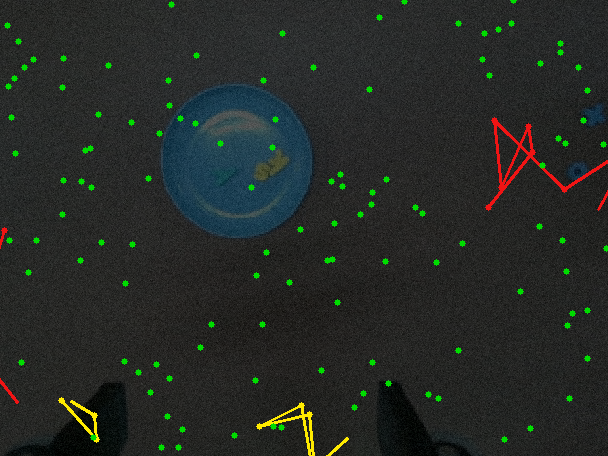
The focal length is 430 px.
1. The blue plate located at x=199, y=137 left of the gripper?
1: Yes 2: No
1
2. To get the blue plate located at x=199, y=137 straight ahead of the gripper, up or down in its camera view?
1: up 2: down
1
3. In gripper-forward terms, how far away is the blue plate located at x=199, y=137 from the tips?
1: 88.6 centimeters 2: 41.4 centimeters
2
